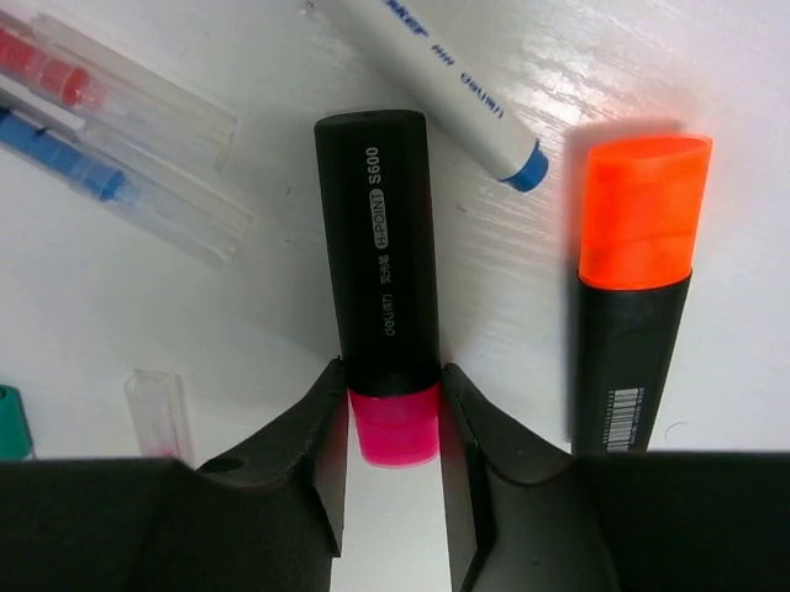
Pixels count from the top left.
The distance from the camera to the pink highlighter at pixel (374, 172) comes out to 11 centimeters.
